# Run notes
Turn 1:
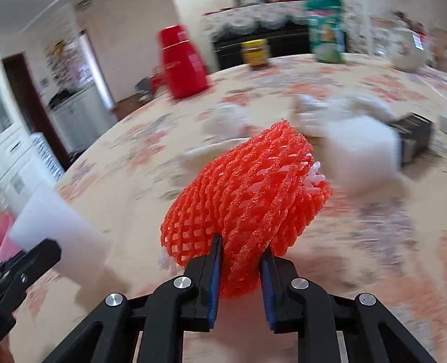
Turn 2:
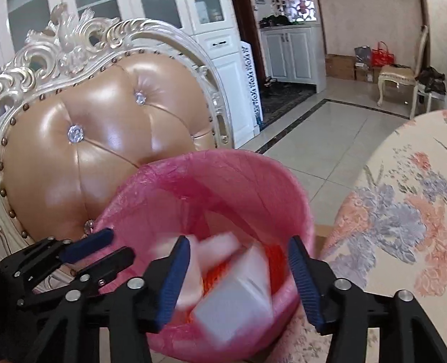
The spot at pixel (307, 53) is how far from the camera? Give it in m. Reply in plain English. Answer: It's about 2.43m away.
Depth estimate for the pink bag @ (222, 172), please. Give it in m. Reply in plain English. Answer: 0.29m from the camera.
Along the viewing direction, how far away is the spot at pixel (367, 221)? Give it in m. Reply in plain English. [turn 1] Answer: It's 0.16m away.
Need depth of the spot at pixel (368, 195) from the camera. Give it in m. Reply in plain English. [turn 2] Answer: Estimated at 0.22m.
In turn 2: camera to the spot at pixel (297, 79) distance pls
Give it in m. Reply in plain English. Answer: I'd estimate 2.81m.
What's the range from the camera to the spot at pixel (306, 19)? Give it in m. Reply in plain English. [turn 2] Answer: Estimated at 2.32m.
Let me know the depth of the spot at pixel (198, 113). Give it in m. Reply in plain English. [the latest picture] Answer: Approximately 0.42m.
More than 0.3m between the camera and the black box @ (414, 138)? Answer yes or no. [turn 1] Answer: no
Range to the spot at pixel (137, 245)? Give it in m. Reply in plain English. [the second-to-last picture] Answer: Somewhere near 0.21m.
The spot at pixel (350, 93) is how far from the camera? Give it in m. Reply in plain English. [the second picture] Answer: Depth: 2.57m.
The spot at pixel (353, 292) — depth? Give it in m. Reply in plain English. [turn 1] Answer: Approximately 0.12m.
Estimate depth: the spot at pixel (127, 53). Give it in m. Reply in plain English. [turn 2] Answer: I'd say 0.34m.
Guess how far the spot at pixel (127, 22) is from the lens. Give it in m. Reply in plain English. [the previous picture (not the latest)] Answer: Approximately 2.94m.
